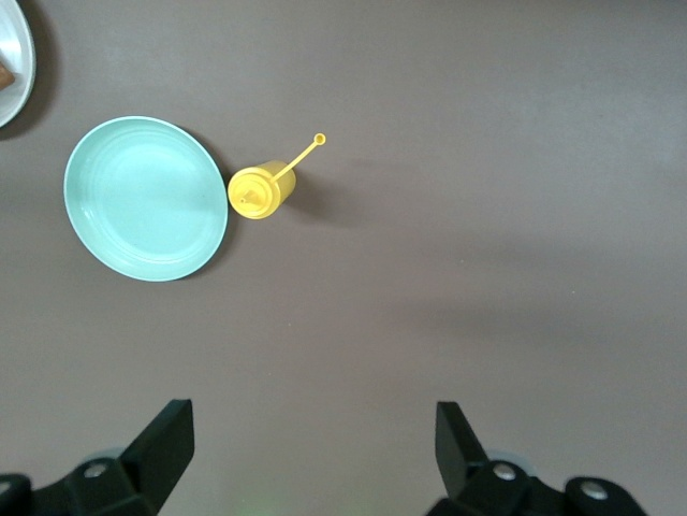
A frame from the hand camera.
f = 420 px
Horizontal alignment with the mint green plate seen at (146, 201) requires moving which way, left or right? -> Left, as far as I can tell.
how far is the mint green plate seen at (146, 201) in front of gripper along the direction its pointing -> 36.8 cm along the approach axis.
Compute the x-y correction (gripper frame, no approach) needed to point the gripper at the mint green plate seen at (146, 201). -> The gripper should go 23.5 cm left and 9.1 cm up.
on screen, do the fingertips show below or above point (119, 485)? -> The fingertips appear above point (119, 485) in the photo.
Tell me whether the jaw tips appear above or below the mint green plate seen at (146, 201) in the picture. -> The jaw tips appear below the mint green plate seen at (146, 201) in the picture.
